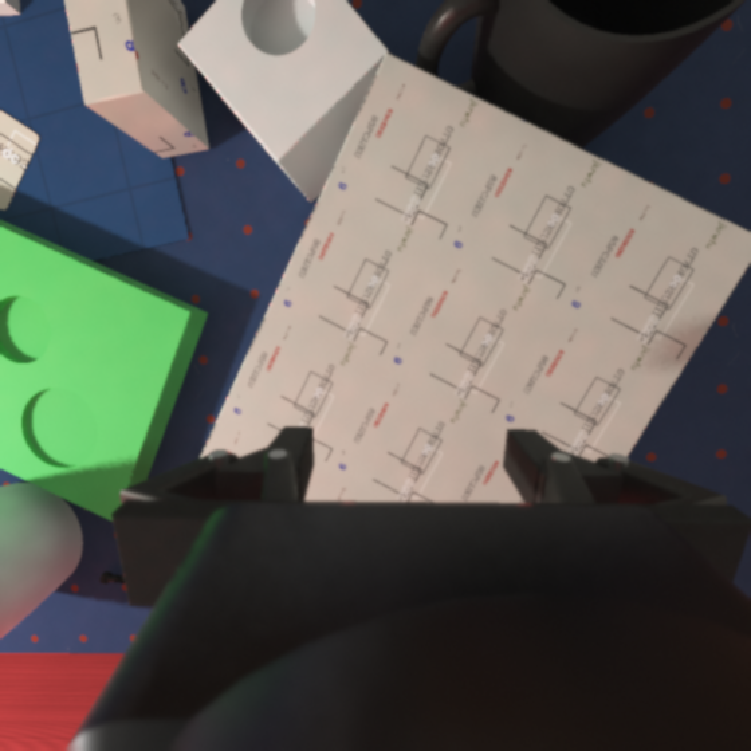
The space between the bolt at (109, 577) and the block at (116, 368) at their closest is 4.9 centimetres.
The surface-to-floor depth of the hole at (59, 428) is 0.3 centimetres.
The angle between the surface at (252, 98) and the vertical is 90°.
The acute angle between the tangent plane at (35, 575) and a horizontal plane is 84°.
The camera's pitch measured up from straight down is 8°.
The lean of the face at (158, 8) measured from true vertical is 0°.
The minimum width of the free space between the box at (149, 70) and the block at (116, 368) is 7.8 centimetres.
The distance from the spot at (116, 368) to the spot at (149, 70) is 16.1 centimetres.
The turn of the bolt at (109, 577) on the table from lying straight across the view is 2°.
